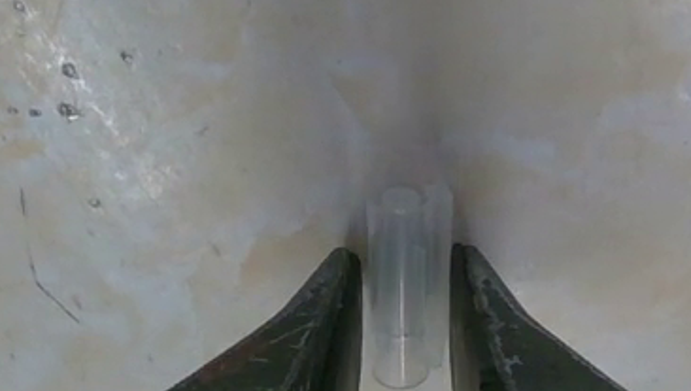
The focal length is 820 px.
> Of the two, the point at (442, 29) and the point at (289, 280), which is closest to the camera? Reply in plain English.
Should be the point at (442, 29).
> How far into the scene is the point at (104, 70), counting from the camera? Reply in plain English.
Roughly 0.136 m from the viewpoint.
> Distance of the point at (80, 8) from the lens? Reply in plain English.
About 0.131 m.
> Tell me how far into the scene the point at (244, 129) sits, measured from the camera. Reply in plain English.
Roughly 0.140 m.
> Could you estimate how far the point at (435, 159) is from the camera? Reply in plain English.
I'd estimate 0.139 m.
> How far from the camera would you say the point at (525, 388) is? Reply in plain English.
Estimated at 0.084 m.
